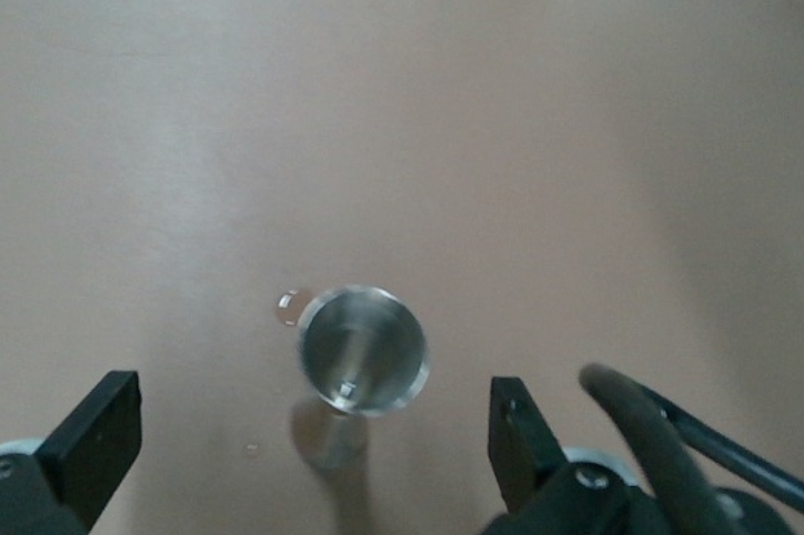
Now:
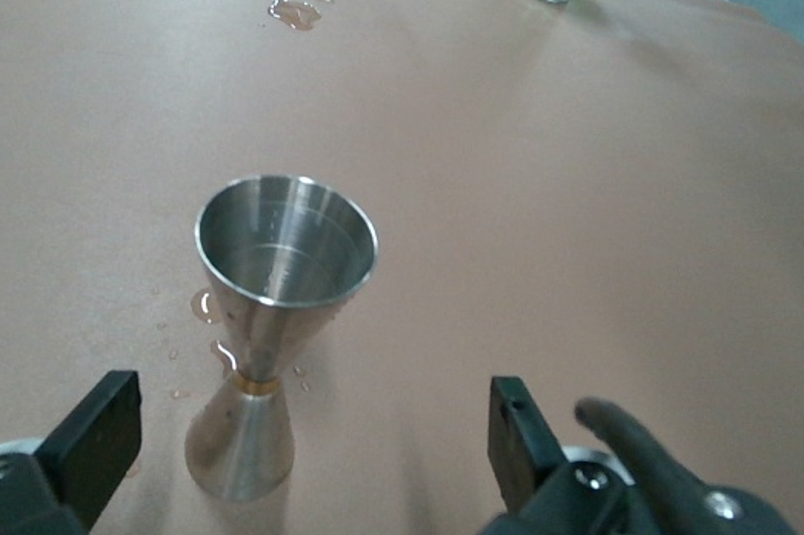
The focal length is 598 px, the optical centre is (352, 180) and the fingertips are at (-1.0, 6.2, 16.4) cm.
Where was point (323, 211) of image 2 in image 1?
[384, 308]
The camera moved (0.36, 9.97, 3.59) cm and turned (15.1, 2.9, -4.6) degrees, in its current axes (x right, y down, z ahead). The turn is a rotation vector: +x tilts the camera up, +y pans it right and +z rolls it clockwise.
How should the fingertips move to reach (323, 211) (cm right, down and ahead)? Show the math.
Match in image 1: (384, 308)
Lens distortion: small
With the camera's turn undone = (384, 308) rotated by (-15.1, -2.9, 4.6) degrees = (337, 488)
Parallax in y = 488 − 211 = 277 px
Pixels from centre = 488 − 180 = 308 px
Depth = (focal length × move down − pixels from centre × move ahead) / parallax = (598 × 9.97 − 308 × 3.59) / 277 = (5962.06 − 1105.72) / 277 = 4856.34 / 277 = 17.5 cm
Right of the camera = (x − centre x) × depth / focal length = (323 − 352) × 17.5 / 598 = -0.8 cm
Down from the camera = (y − centre y) × depth / focal length = (211 − 180) × 17.5 / 598 = 0.9 cm
From the fingertips = (right, down, depth) − fingertips = (-0.8, 0.9, 17.5) − (-1.0, 6.2, 16.4) = (0.2, -5.3, 1.1) cm
Between the fingers? no
